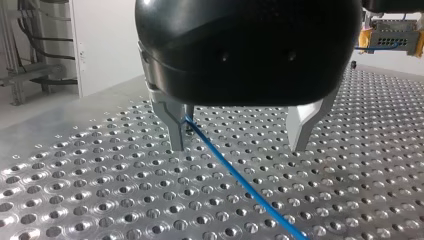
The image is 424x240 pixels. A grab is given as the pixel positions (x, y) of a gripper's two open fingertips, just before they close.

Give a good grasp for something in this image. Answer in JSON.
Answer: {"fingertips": [[210, 170], [240, 163]]}

